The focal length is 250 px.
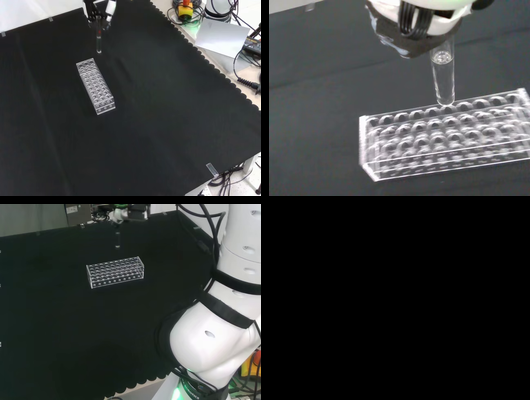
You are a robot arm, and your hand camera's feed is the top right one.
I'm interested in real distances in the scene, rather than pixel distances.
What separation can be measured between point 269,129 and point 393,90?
0.869 ft

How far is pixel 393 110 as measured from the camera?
47.8 cm

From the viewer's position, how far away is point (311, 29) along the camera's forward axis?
691 mm

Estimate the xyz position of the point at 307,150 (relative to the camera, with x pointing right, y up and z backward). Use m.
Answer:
(-0.171, -0.096, -0.463)

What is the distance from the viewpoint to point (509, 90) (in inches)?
17.82

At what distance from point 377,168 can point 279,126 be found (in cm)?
24.3

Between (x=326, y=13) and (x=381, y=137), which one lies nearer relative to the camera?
(x=381, y=137)

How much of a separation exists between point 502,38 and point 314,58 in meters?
0.43

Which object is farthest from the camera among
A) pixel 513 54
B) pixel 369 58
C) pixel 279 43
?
pixel 279 43

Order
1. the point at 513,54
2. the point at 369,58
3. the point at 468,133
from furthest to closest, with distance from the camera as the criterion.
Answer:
1. the point at 369,58
2. the point at 513,54
3. the point at 468,133

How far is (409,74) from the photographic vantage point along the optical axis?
1.720ft

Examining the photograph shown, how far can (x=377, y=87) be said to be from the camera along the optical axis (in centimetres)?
52.1

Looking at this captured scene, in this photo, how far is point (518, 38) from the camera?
0.52 meters

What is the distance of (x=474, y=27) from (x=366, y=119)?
34.3 cm

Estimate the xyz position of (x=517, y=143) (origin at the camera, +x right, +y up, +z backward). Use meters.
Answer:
(0.177, -0.068, -0.382)

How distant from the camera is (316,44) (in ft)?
2.12

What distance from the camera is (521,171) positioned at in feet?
1.21

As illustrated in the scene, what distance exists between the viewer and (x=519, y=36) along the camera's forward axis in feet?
1.72

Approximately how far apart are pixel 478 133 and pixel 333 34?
0.46m

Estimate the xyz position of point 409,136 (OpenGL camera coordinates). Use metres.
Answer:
(0.014, -0.064, -0.414)

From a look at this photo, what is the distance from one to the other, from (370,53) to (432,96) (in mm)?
198

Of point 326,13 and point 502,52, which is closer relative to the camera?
point 502,52

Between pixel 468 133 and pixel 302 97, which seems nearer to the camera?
pixel 468 133
